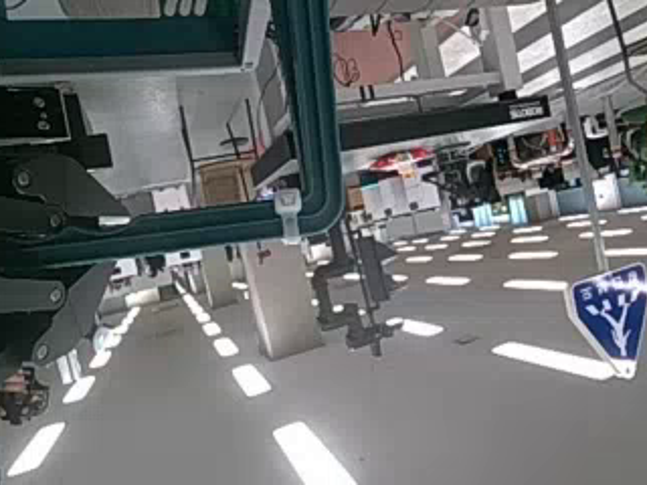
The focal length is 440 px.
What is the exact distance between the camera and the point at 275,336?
584.2 cm

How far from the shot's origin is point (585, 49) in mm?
3932

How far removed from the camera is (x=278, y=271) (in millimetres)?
5770

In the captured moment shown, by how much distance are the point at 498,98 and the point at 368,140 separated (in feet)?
2.369

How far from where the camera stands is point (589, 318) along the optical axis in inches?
77.05

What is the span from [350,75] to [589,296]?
1.535 meters

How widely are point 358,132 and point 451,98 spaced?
0.612 m

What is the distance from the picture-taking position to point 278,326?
583.8cm

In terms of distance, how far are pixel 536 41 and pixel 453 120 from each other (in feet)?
7.916

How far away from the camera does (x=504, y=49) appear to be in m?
1.836

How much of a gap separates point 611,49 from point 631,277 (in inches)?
117.70

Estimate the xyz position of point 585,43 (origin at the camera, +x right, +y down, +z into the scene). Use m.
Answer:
(2.229, -1.705, 3.819)

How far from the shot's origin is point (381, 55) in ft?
7.619

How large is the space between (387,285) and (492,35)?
10.027ft

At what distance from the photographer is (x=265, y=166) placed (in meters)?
1.754

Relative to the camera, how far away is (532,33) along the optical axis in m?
3.360

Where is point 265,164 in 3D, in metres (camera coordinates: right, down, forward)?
(-0.232, -0.311, 1.751)

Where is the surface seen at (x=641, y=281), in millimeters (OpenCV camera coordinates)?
(1472, 184, 2069)
